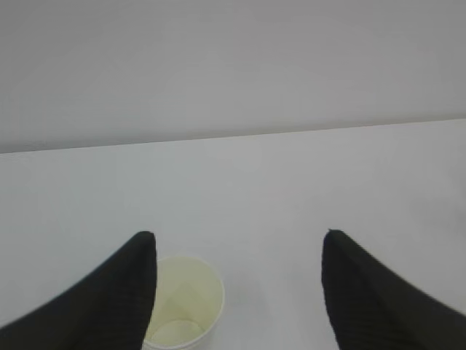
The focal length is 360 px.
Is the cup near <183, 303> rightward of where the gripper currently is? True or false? false
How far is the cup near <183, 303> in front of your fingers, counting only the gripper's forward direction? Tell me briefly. 14.8 cm forward.
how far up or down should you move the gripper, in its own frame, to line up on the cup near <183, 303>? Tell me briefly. Moving 15.4 cm down aligns it.
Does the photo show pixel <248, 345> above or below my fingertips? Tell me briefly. In the photo, pixel <248, 345> is below the fingertips.
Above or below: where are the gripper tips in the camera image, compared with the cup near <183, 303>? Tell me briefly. The gripper tips appear above the cup near <183, 303> in the camera image.
